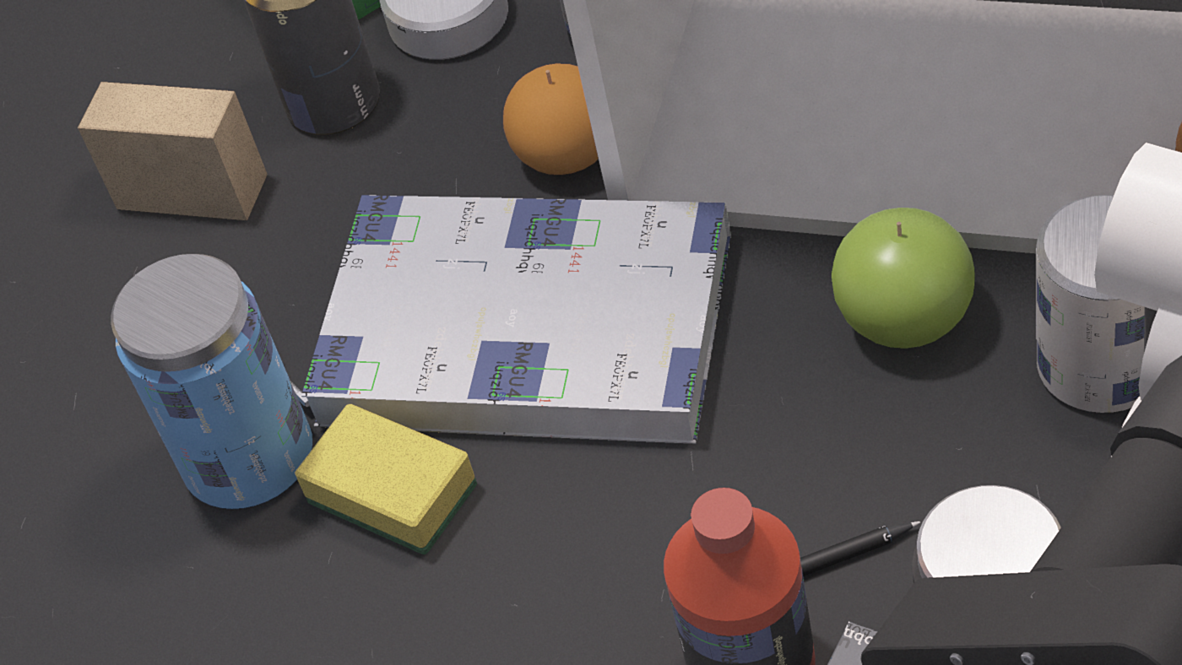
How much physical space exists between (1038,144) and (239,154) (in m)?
0.508

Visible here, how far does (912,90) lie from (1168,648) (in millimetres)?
763

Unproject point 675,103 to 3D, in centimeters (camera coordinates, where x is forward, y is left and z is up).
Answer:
(145.3, -5.5, 14.9)

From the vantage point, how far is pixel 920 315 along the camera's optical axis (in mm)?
1267

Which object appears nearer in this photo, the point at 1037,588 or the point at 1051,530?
the point at 1037,588

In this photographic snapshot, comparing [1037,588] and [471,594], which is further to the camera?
[471,594]

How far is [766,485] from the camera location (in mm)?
1271

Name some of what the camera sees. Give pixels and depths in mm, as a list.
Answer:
- jar [211,380]: 1223 mm
- pen [853,547]: 1225 mm

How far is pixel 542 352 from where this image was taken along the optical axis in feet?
4.322

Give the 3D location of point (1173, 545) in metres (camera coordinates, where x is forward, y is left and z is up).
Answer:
(0.790, -0.206, -0.075)

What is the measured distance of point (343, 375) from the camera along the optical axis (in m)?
1.330

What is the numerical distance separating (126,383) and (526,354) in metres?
0.264

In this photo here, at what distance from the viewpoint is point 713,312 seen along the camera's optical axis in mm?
1353

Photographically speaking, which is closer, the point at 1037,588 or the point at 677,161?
the point at 1037,588

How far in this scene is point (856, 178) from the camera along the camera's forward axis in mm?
1388

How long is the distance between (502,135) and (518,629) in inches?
15.04

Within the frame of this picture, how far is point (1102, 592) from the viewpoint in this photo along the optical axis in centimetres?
74.1

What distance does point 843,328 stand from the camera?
1.333 meters
